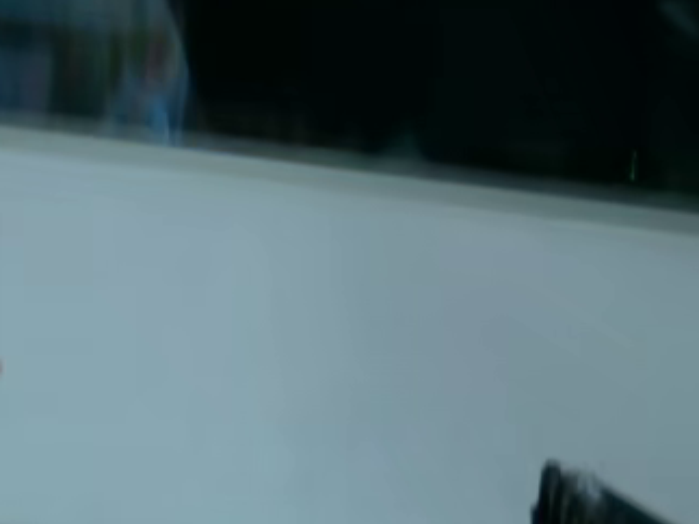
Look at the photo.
I'm checking: the spot at <226, 457> further than 0.3 m from the camera? Answer: Yes
I'm checking: the spot at <483, 254> further than 0.3 m from the camera? Answer: Yes
I'm checking: the spot at <544, 276> further than 0.85 m from the camera? Answer: No
I'm checking: the spot at <563, 397> further than 0.3 m from the camera? Answer: Yes
I'm checking: the spot at <22, 24> further than 0.3 m from the camera? Answer: Yes
I'm checking: the spot at <373, 230> further than 0.43 m from the camera? Answer: Yes
Please report the distance between the lens and the spot at <381, 382>. (in m) Just the number. Answer: 0.633
